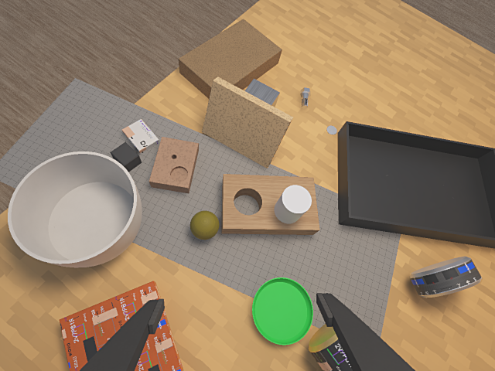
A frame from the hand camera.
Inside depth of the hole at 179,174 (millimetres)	6
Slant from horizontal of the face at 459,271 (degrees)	11
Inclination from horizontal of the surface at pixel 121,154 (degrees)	0
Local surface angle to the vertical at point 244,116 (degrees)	18
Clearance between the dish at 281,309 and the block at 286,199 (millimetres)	67
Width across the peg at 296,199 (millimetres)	42
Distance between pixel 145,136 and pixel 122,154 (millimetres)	54
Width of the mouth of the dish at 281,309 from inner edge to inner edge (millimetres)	84
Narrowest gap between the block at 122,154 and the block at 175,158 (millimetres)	25
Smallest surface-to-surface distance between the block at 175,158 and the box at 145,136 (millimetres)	7
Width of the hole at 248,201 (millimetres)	44
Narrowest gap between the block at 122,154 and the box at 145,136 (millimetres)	8
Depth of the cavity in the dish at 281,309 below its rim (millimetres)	10
